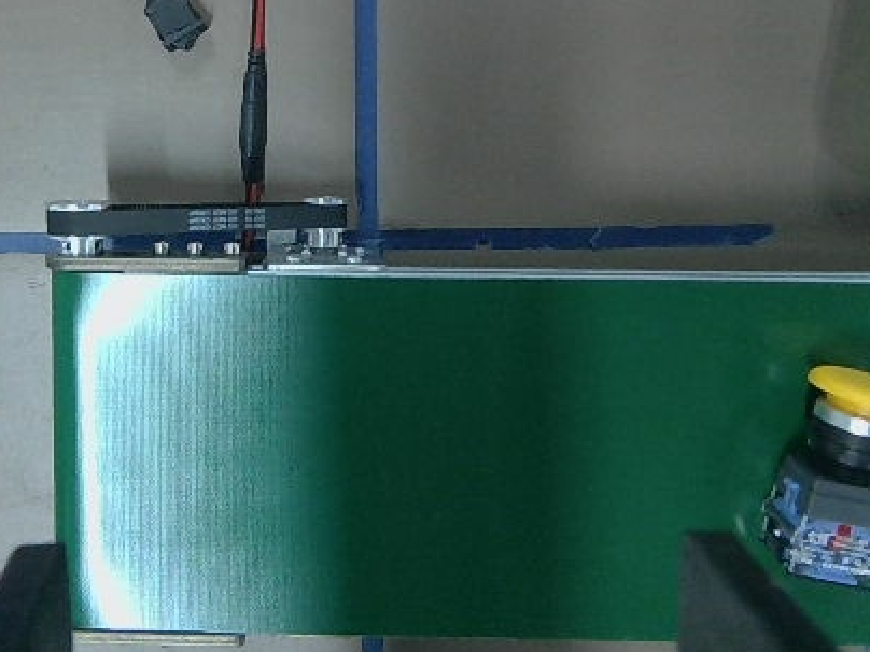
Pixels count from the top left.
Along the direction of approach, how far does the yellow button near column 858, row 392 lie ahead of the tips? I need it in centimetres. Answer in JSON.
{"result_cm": 21.5}

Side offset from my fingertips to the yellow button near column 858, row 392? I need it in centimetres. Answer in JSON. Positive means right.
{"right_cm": 20.1}

